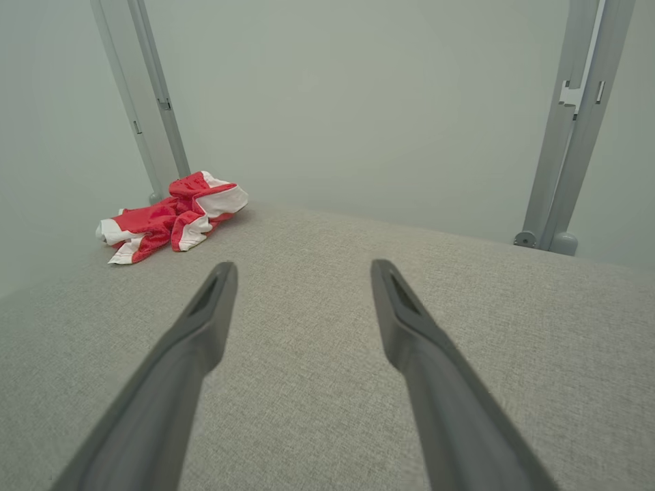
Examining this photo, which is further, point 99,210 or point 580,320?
point 99,210

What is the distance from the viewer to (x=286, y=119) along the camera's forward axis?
735 millimetres

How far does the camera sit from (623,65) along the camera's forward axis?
1.497ft

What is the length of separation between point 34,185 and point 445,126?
81.0 cm

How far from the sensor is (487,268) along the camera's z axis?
0.35 m

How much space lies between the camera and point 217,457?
207mm

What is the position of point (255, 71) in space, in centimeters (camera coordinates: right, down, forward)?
(-15.7, -38.0, 71.7)

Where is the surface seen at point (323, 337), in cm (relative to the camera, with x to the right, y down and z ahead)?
(-0.3, 7.7, 28.3)

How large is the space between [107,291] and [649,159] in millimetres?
734

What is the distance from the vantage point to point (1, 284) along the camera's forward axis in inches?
23.46

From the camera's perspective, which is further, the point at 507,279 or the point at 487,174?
the point at 487,174

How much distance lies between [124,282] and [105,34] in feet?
2.28

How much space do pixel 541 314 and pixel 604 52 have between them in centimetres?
39.6

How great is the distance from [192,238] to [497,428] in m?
0.43

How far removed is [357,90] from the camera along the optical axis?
0.63 m

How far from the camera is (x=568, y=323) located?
0.922ft

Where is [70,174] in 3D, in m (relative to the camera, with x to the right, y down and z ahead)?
(-0.571, -0.159, 0.683)

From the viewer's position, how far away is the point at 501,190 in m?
0.60

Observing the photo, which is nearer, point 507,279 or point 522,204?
point 507,279

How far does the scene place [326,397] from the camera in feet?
0.78

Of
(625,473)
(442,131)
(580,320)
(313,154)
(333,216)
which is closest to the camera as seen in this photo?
(625,473)

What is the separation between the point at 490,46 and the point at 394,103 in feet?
0.53

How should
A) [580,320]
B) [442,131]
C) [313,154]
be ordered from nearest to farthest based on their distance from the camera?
[580,320] < [442,131] < [313,154]
